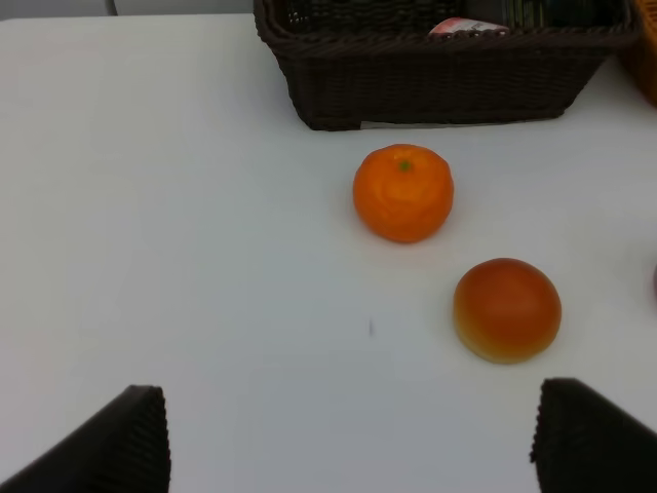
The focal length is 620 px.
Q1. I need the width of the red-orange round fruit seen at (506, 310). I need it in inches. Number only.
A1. 2.4

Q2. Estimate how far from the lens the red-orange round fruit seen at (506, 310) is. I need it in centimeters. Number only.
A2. 35.6

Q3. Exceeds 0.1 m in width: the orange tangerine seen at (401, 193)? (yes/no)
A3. No.

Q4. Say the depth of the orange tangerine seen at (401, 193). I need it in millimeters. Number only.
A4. 412

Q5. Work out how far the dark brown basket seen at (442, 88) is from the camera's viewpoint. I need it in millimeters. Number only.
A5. 468

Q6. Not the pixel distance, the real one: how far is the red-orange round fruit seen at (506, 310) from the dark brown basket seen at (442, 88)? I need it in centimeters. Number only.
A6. 19.2

